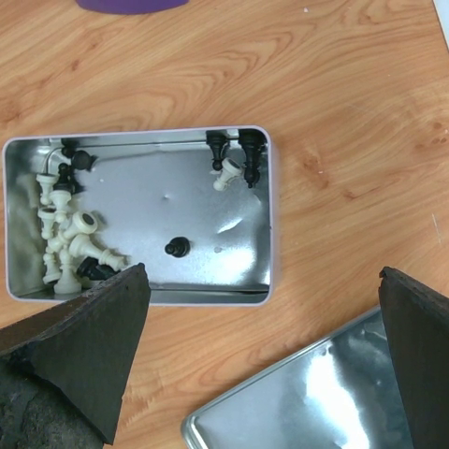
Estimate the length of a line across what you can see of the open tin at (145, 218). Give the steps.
Physical size ≈ 19.9 cm
Endpoints: (5, 224), (274, 214)
Size in pixels = √((274 - 5)² + (224 - 214)²) = 269 px
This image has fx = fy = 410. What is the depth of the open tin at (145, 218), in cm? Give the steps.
Distance = focal length · physical size / size in pixels = 410 · 19.9 / 269 = 30.3 cm
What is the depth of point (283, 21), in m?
0.30
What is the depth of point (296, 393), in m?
0.30
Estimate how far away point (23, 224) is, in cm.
30.9
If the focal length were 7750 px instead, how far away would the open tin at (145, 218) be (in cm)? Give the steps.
Distance = focal length · physical size / size in pixels = 7750 · 19.9 / 269 = 573.3 cm
